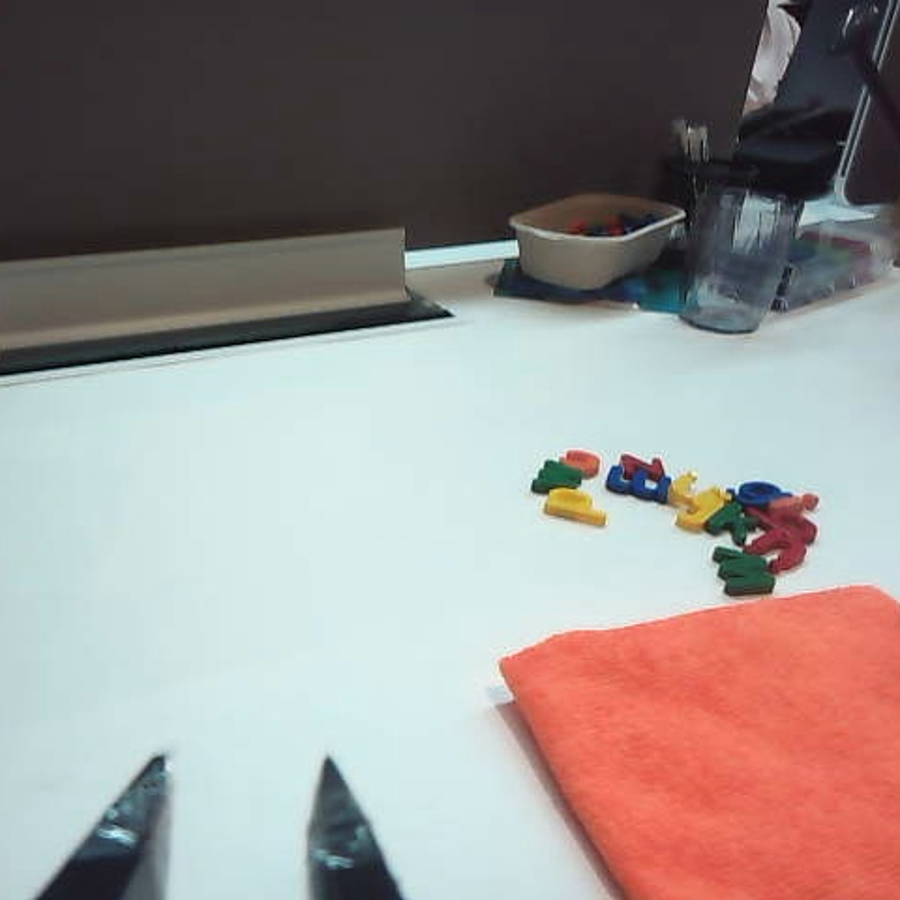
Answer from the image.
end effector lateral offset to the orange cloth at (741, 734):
15.4 centimeters right.
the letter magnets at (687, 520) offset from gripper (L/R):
19.4 centimeters right.
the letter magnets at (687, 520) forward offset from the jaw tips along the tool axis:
30.9 centimeters.
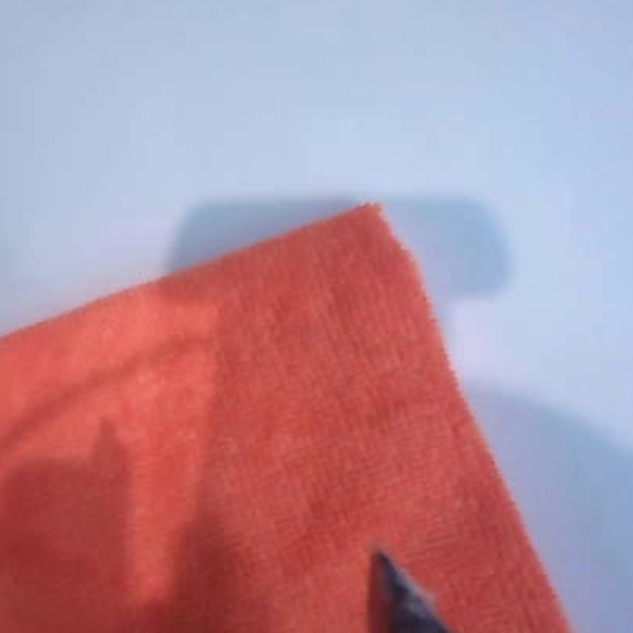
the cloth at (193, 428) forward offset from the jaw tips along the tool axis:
6.6 centimeters.
